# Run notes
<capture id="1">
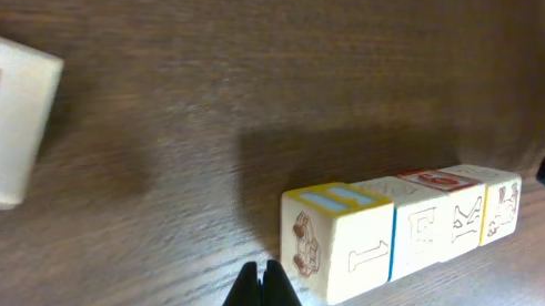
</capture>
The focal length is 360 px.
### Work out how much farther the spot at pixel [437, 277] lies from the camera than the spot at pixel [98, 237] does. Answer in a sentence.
I'd say 0.103 m.

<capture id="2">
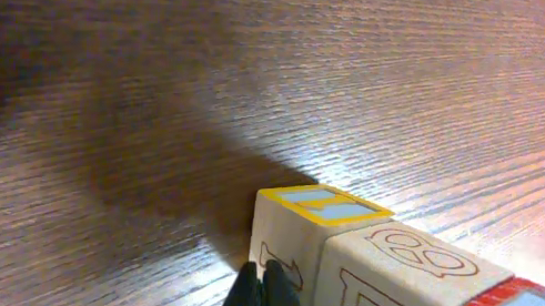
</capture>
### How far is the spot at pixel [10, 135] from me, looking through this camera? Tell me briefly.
0.074 m, roughly.

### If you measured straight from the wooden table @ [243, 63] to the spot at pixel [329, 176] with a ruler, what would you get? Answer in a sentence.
I get 0.051 m.

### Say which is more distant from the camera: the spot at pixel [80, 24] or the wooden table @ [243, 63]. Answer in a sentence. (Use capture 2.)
The wooden table @ [243, 63] is farther.

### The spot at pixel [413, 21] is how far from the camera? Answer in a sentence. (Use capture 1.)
The camera is 0.163 m from the spot at pixel [413, 21].

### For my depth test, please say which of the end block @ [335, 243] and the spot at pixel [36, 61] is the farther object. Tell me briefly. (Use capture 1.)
The end block @ [335, 243], I'd say.

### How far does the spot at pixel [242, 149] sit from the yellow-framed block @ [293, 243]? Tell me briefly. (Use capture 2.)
0.031 m or so.

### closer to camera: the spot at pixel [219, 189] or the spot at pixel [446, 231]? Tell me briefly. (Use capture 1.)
The spot at pixel [219, 189].

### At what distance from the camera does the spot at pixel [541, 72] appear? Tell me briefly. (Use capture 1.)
About 0.235 m from the camera.

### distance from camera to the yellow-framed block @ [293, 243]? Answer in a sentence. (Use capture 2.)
The camera is 0.094 m from the yellow-framed block @ [293, 243].

